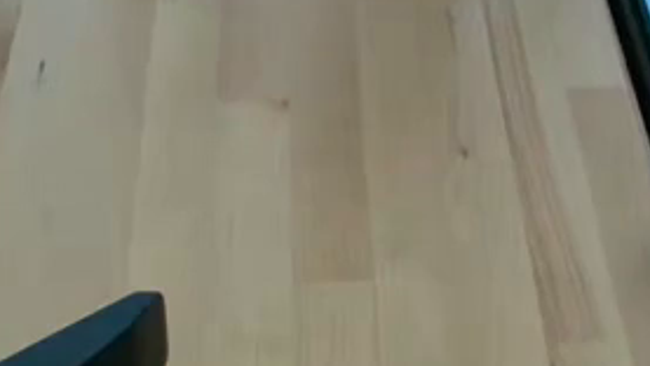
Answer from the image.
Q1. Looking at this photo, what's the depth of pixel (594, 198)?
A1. Roughly 47.2 cm from the viewpoint.

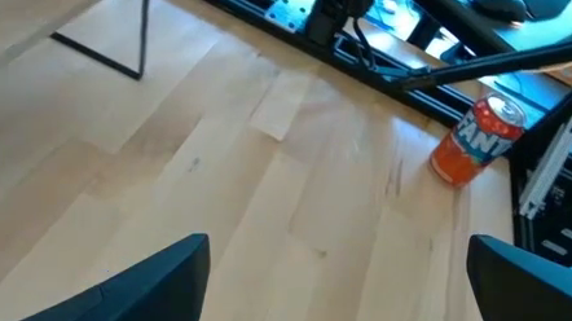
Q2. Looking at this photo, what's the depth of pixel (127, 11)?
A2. Roughly 56.2 cm from the viewpoint.

